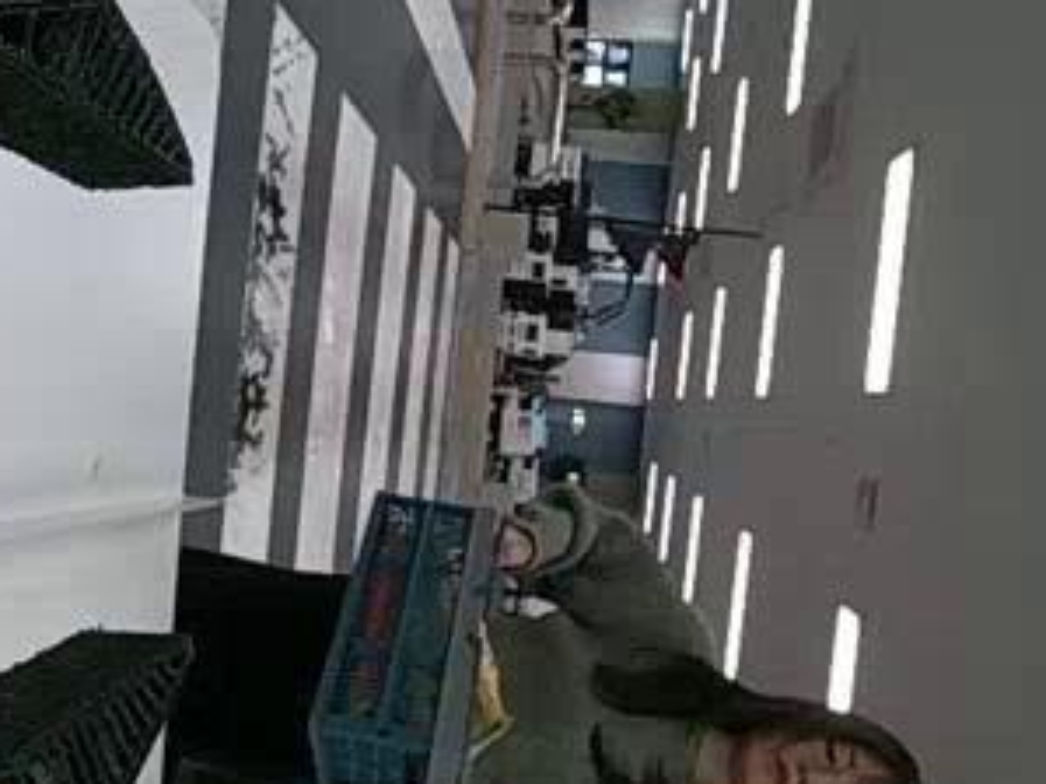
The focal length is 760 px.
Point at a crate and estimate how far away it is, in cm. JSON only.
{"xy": [390, 719], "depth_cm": 75.2}
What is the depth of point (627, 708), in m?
1.03
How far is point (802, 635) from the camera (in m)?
4.73
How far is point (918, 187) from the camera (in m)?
3.82
